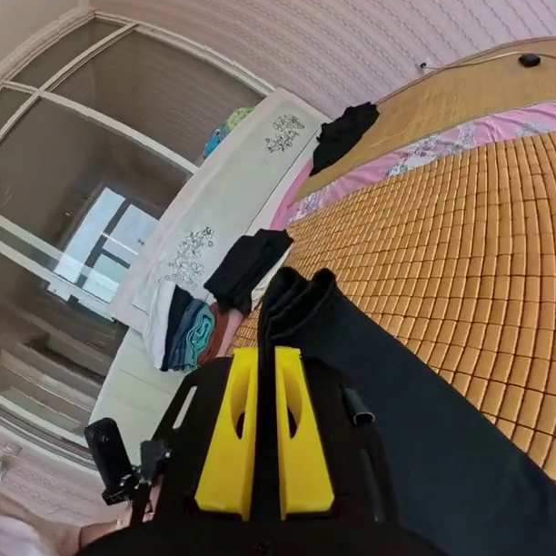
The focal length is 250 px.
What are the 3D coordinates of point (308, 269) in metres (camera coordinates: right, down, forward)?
(0.088, -0.027, 0.754)

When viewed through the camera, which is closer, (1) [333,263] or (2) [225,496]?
(2) [225,496]

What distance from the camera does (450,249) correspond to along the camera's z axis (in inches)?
15.19

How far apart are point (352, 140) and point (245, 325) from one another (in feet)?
3.450

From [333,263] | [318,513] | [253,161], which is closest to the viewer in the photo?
[318,513]

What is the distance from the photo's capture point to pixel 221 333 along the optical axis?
35.27 inches

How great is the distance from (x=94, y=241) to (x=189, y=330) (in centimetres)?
93.1

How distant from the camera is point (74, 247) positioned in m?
1.187

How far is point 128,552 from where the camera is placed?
0.99 inches

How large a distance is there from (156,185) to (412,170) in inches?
52.00

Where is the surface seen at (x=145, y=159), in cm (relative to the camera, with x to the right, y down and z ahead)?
(-75.4, -74.7, 135.9)

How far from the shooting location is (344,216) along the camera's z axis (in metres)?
0.777

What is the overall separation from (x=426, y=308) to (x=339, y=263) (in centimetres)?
30.1

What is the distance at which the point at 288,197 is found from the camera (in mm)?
1438

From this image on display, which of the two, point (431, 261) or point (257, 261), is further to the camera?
point (257, 261)

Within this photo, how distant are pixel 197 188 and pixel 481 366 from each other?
1.376m

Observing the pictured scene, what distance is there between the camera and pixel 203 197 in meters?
1.305

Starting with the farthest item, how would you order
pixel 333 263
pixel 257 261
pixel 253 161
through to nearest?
pixel 253 161
pixel 257 261
pixel 333 263

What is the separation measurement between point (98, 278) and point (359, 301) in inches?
53.18

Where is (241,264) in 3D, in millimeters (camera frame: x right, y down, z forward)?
(-122, -46, 853)

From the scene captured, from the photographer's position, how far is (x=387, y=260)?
50.2 cm

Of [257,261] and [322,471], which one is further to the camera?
[257,261]

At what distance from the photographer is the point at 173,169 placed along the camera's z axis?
4.630 feet
